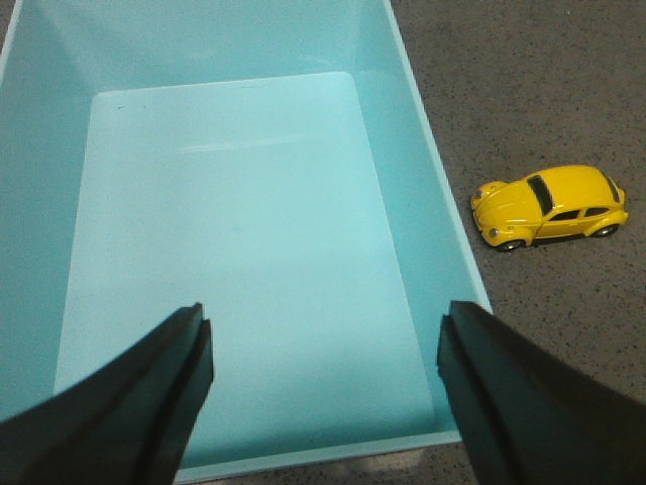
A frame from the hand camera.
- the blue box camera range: 37.8 cm.
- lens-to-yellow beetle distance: 31.7 cm.
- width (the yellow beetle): 4.5 cm.
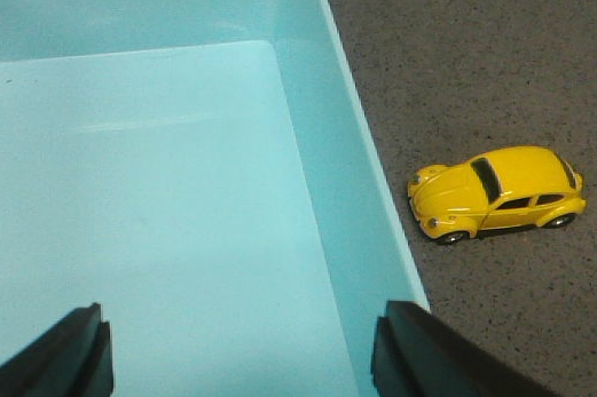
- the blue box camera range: 37.6 cm.
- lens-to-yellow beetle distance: 31.7 cm.
